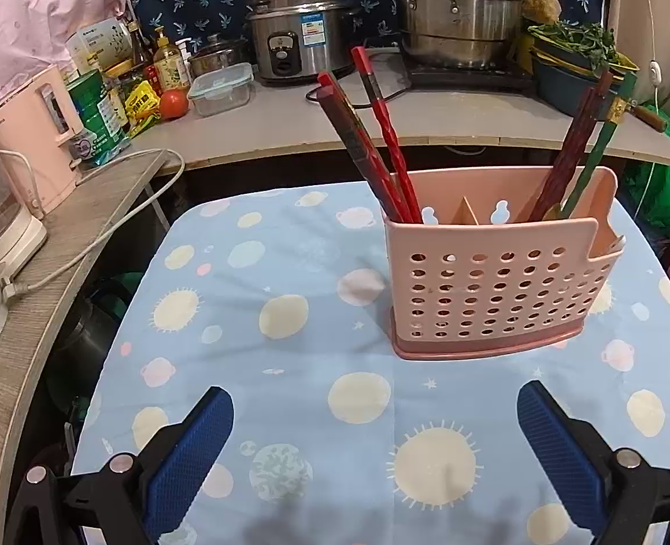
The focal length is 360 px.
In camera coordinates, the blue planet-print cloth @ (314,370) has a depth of 30.5 centimeters.
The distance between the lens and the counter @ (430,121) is 54.1 centimeters.
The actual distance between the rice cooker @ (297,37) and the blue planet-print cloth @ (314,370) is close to 68.8 centimeters.
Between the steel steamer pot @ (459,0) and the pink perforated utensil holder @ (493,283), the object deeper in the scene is the steel steamer pot.
